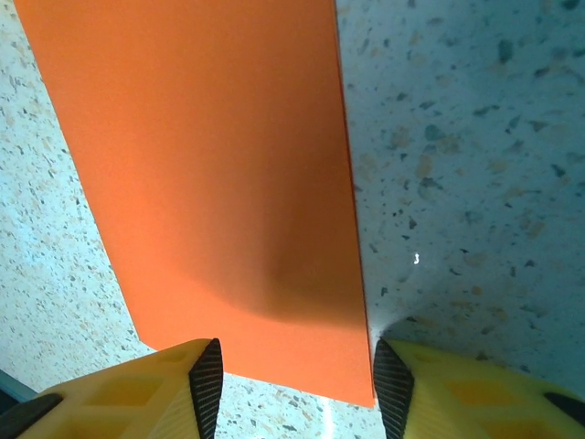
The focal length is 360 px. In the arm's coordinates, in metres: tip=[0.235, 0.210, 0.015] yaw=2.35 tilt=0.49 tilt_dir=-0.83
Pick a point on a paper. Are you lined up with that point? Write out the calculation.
Paper: pixel (210, 155)
Going straight down, the gripper lands at: (314, 333)
Offset right in the image ~ -0.029 m
Offset up in the image ~ 0.049 m
Image right, in the arm's axes = (cos(yaw), sin(yaw)) = (cos(2.35), sin(2.35)) = (-0.703, 0.711)
Image up, in the arm's axes = (-sin(yaw), cos(yaw)) = (-0.711, -0.703)
Move = offset right * image right + offset up * image up = -0.029 * (-0.703, 0.711) + 0.049 * (-0.711, -0.703) = (-0.014, -0.055) m
Goal = tip + move = (0.235, 0.210) + (-0.014, -0.055) = (0.221, 0.155) m
Distance to move = sqrt((-0.014)**2 + (-0.055)**2) = 0.057 m
Lined up (within 0.02 m)? 0.057 >= 0.02, so no
